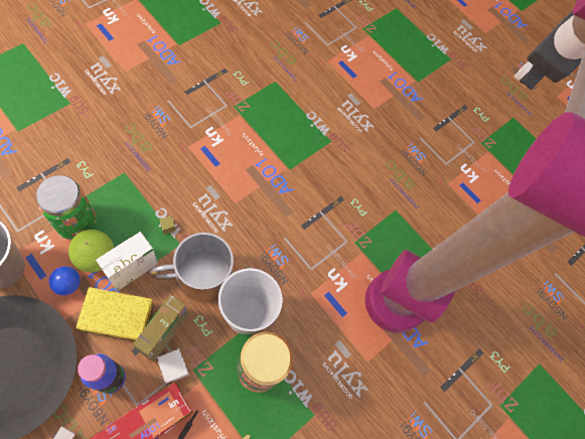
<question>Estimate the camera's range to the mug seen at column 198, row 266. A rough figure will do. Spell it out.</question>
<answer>Seventy-eight centimetres</answer>
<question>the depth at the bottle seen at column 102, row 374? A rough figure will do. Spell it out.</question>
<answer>Fifty-nine centimetres</answer>
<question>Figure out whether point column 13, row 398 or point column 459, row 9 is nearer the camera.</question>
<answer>Point column 13, row 398</answer>
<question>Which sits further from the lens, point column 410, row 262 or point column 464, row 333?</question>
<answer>Point column 464, row 333</answer>
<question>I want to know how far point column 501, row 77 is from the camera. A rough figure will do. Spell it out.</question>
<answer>One hundred three centimetres</answer>
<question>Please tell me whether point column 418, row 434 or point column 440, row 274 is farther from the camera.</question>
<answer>Point column 418, row 434</answer>
